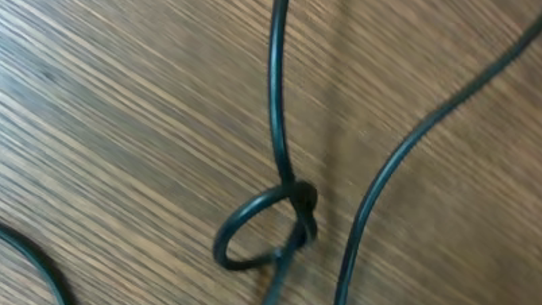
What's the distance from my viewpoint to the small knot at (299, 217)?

That's 12.9 cm.

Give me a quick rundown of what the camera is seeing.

A dark cable runs across a brown surface with a streaky wood-grain pattern. One stretch near the middle is looped into a loose knot, with another stretch to its right and a short curved piece at the lower left. The image is a bit blurry.

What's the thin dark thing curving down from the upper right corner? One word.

cable

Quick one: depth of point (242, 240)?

About 13.6 cm from the camera.

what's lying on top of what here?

dark cable on a wood-grain surface

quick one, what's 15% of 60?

It's 9

